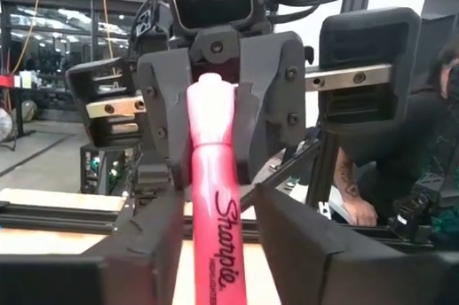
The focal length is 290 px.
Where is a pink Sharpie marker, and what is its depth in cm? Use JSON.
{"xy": [211, 207], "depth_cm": 9.5}
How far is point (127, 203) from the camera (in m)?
0.70
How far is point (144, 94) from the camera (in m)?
0.16
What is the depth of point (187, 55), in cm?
14.3
